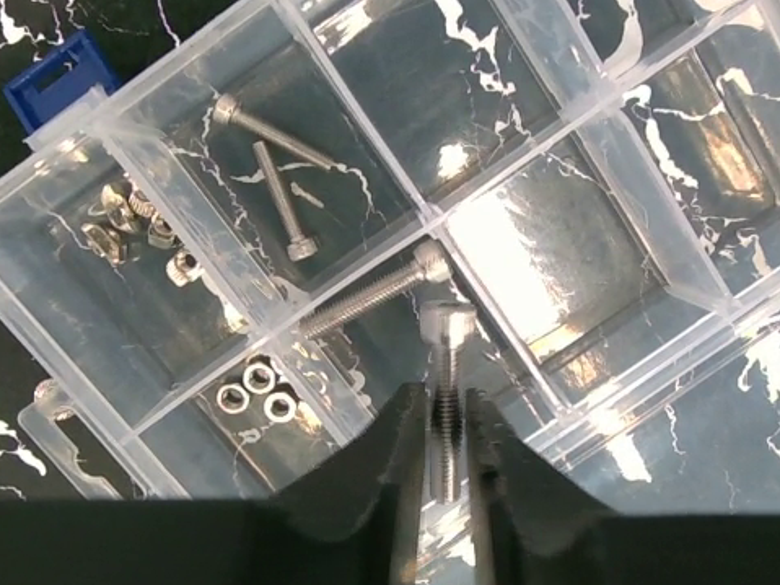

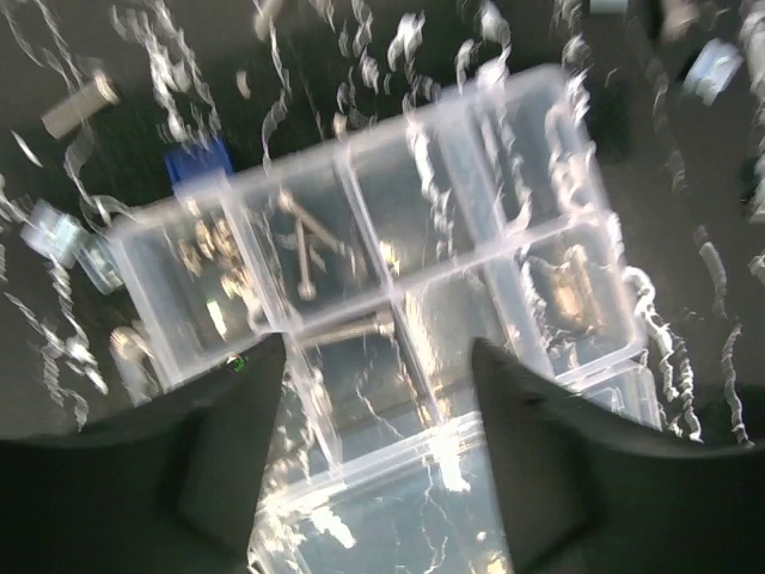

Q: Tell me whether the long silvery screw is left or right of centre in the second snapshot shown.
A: right
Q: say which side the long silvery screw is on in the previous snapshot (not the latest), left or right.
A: left
